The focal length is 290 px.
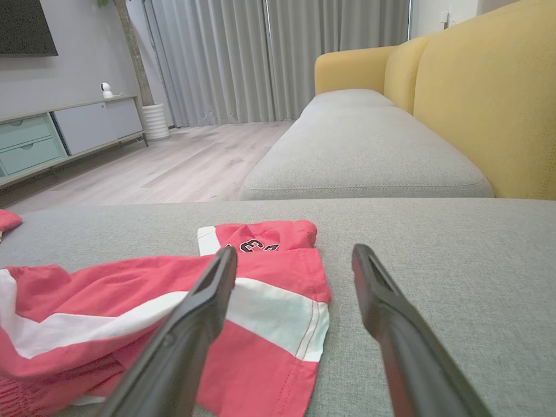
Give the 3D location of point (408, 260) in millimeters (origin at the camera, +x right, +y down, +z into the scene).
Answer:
(126, 51, 266)

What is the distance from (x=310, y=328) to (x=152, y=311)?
0.105 m

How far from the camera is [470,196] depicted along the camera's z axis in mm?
552

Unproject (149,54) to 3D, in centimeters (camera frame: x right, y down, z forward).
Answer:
(-154.8, -184.6, 360.5)

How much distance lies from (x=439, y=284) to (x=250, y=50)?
12.601 ft

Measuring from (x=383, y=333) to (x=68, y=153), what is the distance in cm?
267.6

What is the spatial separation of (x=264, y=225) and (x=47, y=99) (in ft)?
9.550

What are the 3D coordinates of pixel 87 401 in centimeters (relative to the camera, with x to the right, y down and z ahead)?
(-12.8, 12.9, 18.0)

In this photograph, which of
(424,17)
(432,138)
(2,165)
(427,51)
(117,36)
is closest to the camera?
(432,138)

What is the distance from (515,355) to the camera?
17.0 cm

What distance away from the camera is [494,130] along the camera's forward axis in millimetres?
604

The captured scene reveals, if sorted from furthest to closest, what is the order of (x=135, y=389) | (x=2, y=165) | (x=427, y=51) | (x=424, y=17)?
(x=424, y=17), (x=2, y=165), (x=427, y=51), (x=135, y=389)

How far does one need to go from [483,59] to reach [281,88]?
3.172 m

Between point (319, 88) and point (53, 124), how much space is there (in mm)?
2164

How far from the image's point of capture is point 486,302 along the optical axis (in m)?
0.211

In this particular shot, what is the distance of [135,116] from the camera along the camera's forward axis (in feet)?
9.447

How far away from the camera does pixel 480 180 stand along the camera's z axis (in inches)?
22.19

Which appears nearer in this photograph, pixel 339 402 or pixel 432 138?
pixel 339 402

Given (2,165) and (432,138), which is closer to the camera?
(432,138)

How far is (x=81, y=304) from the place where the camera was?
0.661ft

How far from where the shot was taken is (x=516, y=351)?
17.3 centimetres

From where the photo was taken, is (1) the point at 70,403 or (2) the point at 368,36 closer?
(1) the point at 70,403

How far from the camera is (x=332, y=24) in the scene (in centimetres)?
324.5
